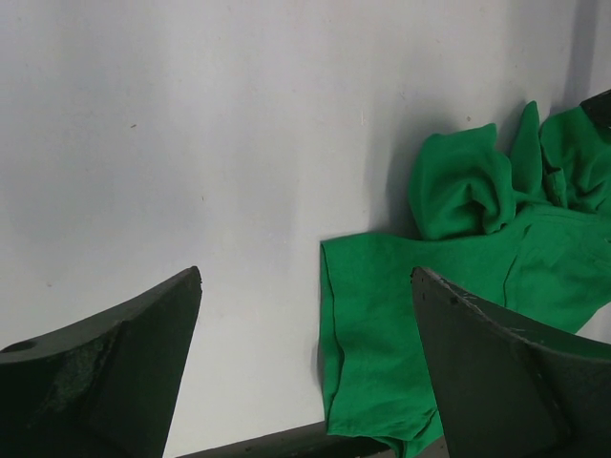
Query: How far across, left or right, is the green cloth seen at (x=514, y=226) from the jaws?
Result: 7 inches to the right
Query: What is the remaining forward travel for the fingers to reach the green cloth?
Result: 5 inches
